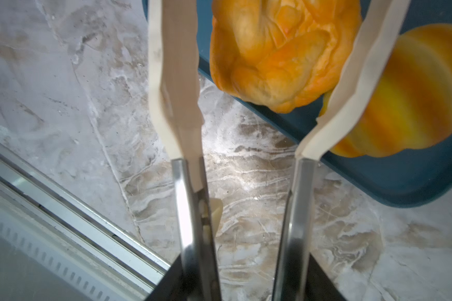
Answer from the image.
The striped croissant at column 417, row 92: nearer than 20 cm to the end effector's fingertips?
yep

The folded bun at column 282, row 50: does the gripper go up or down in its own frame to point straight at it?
up

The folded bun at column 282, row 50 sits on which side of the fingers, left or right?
right

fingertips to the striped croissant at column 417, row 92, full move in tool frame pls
right: 8.3 cm / up: 7.1 cm / forward: 2.4 cm

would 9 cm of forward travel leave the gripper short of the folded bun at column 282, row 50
nope

